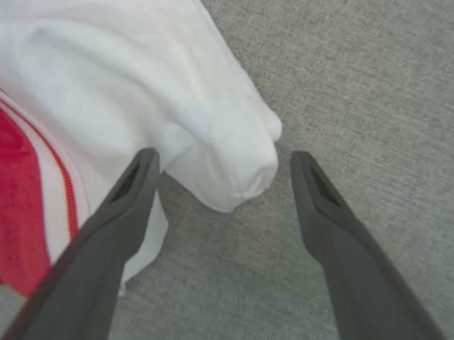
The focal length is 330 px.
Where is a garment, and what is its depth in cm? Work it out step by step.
Position in the image: (75, 25)
Edge pixels: (18, 113), (203, 7)
Size in pixels = sqrt((203 - 18)^2 + (113 - 7)^2) = 213 px
Physical size ≈ 7.4 cm
Depth = focal length * physical size / size in pixels = 330 * 7.4 / 213 = 11.5 cm
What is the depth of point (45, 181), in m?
0.116
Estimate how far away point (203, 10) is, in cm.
11.4
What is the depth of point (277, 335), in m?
0.118
